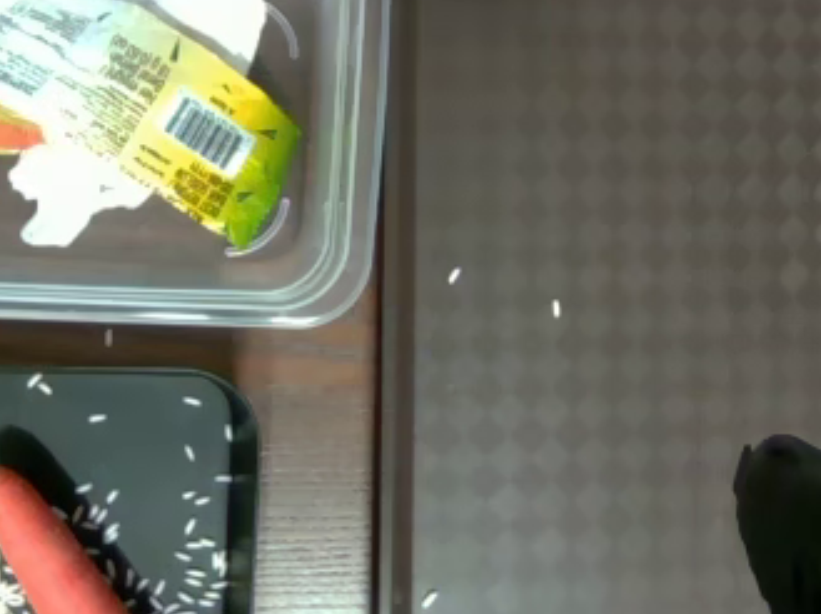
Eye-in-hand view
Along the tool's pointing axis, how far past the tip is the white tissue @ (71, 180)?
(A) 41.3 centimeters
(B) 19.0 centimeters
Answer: (B)
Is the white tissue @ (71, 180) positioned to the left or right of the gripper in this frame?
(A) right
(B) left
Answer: (B)
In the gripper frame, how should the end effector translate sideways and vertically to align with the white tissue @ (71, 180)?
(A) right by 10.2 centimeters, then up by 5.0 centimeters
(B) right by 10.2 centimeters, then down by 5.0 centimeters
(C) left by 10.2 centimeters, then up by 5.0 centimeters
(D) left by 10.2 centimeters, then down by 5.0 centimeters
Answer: (D)
